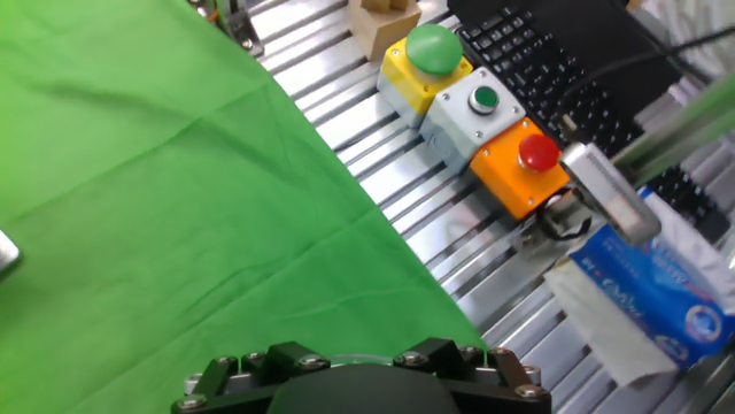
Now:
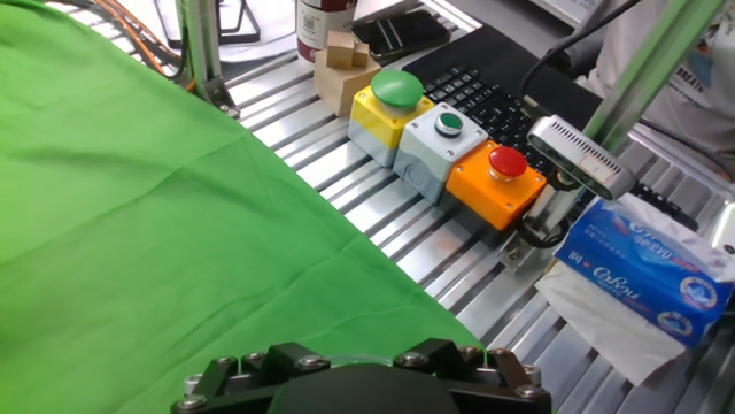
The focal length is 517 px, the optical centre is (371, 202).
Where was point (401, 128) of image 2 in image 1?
[431, 97]
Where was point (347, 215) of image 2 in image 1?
[364, 182]
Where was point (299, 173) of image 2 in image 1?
[319, 130]
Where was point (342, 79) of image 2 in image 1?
[377, 26]
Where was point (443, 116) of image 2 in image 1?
[479, 90]
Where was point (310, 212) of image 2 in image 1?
[327, 177]
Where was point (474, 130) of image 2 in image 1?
[511, 106]
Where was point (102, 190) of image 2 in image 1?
[122, 136]
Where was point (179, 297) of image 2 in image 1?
[194, 259]
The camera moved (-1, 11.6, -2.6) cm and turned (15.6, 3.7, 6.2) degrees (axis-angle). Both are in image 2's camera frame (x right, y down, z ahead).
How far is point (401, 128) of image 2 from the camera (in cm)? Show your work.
Same point in image 1: (431, 97)
Lens distortion: small
Corrected for the turn = (431, 97) rotated by (-15.6, -3.7, -6.2) degrees = (393, 235)
Parallax in y = 235 - 128 = 107 px
Pixels from centre = 235 - 202 = 33 px
Depth = (focal length * move down - pixels from centre * move ahead) / parallax = (517 * 11.6 - 33 * (-2.6)) / 107 = (5997.2 - (-85.8)) / 107 = 6083 / 107 = 56.9 cm
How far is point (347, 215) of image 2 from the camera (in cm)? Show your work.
Same point in image 1: (364, 182)
Lens distortion: small
Corrected for the turn = (364, 182) rotated by (-15.6, -3.7, -6.2) degrees = (335, 328)
Parallax in y = 328 - 215 = 113 px
Pixels from centre = 328 - 202 = 126 px
Depth = (focal length * move down - pixels from centre * move ahead) / parallax = (517 * 11.6 - 126 * (-2.6)) / 113 = (5997.2 - (-327.6)) / 113 = 6324.8 / 113 = 56.0 cm
